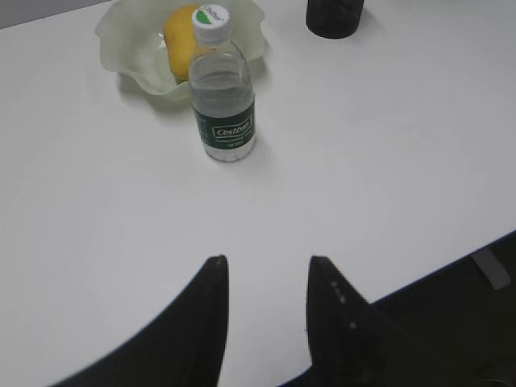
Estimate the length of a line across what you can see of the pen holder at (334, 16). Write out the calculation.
Real size ≈ 7.5 cm
Edge pixels: (305, 19), (359, 19)
Size in the image = 359 - 305 = 54 px
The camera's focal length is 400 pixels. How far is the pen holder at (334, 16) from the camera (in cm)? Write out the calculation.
Distance from the camera = focal length × real size / size in the image = 400 × 7.5 / 54 = 55.6 cm
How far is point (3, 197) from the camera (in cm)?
42.6
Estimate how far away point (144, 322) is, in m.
0.353
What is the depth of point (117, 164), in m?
0.449
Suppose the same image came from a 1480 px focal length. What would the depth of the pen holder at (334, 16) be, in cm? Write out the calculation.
Distance from the camera = focal length × real size / size in the image = 1480 × 7.5 / 54 = 205.6 cm
